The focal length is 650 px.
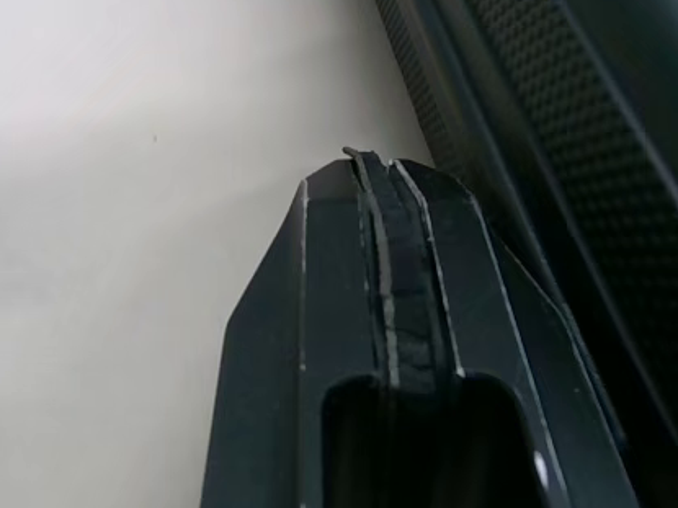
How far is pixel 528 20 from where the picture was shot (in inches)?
2.89

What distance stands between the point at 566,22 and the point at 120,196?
78 mm

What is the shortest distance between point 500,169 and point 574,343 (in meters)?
0.026

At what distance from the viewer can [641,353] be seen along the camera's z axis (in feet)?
0.208

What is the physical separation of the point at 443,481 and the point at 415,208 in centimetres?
2.8

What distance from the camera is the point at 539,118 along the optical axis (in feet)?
0.236

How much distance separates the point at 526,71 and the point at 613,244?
0.078 feet

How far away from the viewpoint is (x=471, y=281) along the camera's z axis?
6.2 cm

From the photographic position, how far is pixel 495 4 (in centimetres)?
8.1

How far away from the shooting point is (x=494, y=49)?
8.1cm

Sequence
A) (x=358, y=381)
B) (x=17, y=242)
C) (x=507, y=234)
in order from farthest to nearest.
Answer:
1. (x=17, y=242)
2. (x=507, y=234)
3. (x=358, y=381)

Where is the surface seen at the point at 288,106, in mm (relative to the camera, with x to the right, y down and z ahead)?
(-10, -28, 121)

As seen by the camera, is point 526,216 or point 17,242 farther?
point 17,242

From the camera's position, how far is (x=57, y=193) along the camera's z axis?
0.112 m

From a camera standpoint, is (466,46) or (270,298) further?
(466,46)

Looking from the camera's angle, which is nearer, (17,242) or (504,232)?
(504,232)

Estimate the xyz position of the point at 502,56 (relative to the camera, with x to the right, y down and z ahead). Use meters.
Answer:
(0.021, -0.025, 0.079)

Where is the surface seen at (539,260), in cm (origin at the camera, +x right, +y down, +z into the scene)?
(2.3, 0.1, 7.3)

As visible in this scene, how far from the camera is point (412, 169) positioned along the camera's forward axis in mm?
78

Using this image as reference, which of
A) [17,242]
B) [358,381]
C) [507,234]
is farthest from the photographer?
[17,242]

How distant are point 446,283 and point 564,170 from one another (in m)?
0.020

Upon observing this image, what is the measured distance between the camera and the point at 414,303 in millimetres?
61

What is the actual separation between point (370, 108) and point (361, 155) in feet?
0.141
